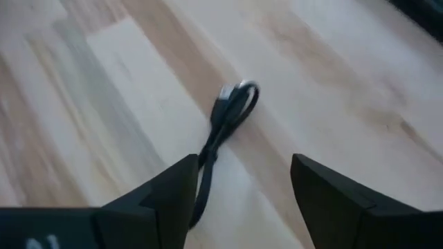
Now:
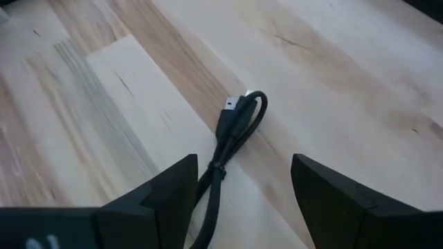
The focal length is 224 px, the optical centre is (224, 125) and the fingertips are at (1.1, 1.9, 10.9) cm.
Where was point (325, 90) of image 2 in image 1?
[313, 86]
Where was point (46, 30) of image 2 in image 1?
[45, 7]
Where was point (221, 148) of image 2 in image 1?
[215, 133]
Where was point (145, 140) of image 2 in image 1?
[143, 120]
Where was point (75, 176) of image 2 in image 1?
[75, 152]
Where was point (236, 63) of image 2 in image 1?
[232, 52]
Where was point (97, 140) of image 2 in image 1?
[96, 119]
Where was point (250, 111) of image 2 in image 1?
[243, 101]
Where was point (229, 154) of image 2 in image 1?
[222, 139]
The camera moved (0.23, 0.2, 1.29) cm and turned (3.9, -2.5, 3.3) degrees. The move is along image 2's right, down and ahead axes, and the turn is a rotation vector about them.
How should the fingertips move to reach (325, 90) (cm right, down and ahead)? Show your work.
Match in image 1: (313, 86)
Lens distortion: small
With the camera's turn undone = (313, 86) rotated by (-3.9, 2.5, -3.3) degrees = (322, 96)
Shift in y = 96 - 90 = 6 px, too small to triangulate
Depth by eye ~ 17.8 cm
Right of the camera = (x - centre x) * depth / focal length = (325 - 224) * 17.8 / 224 = 8.0 cm
Down from the camera = (y - centre y) * depth / focal length = (90 - 125) * 17.8 / 224 = -2.8 cm
From the fingertips = (right, down, depth) - fingertips = (8.0, -2.8, 17.8) - (1.1, 1.9, 10.9) = (6.9, -4.7, 6.9) cm
Would the fingertips close on that exact spot? no
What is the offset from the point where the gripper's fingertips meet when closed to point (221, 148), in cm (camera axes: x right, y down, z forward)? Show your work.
Match in image 1: (215, 133)
Lens distortion: small
With the camera's turn undone = (215, 133) rotated by (-3.9, 2.5, -3.3) degrees = (226, 149)
Shift in x = 226 - 221 = 5 px, too small to triangulate
Depth by eye ~ 14.6 cm
Right of the camera = (x - centre x) * depth / focal length = (221 - 224) * 14.6 / 224 = -0.2 cm
Down from the camera = (y - centre y) * depth / focal length = (148 - 125) * 14.6 / 224 = 1.5 cm
From the fingertips = (right, down, depth) - fingertips = (-0.2, 1.5, 14.6) - (1.1, 1.9, 10.9) = (-1.3, -0.4, 3.7) cm
Would the fingertips close on that exact spot? no
